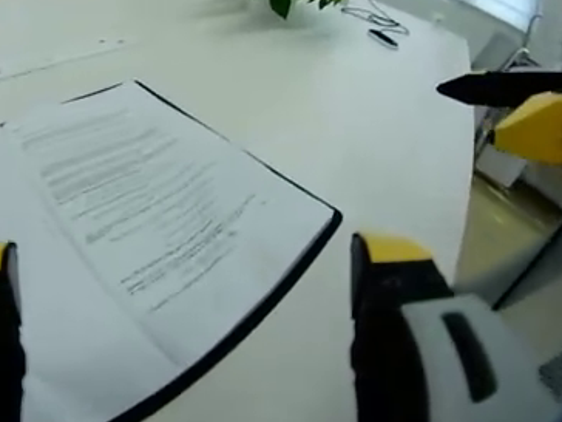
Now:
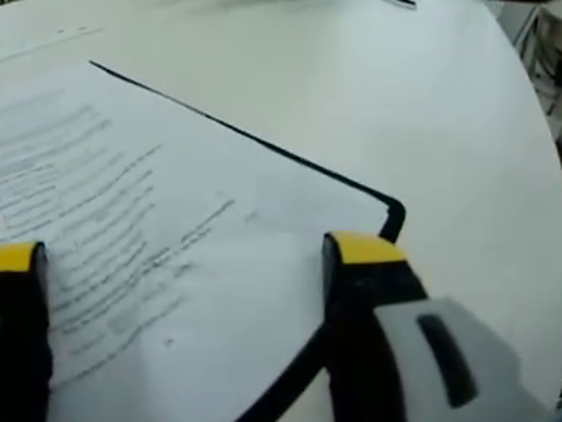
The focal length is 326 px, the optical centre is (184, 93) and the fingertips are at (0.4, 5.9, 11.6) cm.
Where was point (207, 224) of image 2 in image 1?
[234, 233]
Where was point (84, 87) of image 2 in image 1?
[141, 109]
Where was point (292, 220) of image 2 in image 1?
[286, 231]
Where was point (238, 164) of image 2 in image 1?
[255, 187]
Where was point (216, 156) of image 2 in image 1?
[243, 180]
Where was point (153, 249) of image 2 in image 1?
[199, 251]
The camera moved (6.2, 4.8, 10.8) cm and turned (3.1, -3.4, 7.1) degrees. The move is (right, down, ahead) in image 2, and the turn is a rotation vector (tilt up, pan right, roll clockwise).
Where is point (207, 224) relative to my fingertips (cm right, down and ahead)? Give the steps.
Same point in image 1: (234, 233)
Lens distortion: too large to triangulate
Depth ≈ 12.7 cm
Right of the camera ≈ 1.0 cm
Down from the camera ≈ 5.5 cm
From the fingertips = (right, down, depth) - fingertips = (1.0, 5.5, 12.7) - (0.4, 5.9, 11.6) = (0.6, -0.4, 1.1) cm
Between the fingers? maybe
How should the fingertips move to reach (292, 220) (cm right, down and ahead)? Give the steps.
Same point in image 1: (286, 231)
Lens distortion: too large to triangulate
Depth ≈ 12.5 cm
Right of the camera ≈ 4.6 cm
Down from the camera ≈ 5.4 cm
From the fingertips = (right, down, depth) - fingertips = (4.6, 5.4, 12.5) - (0.4, 5.9, 11.6) = (4.2, -0.5, 0.9) cm
Between the fingers? maybe
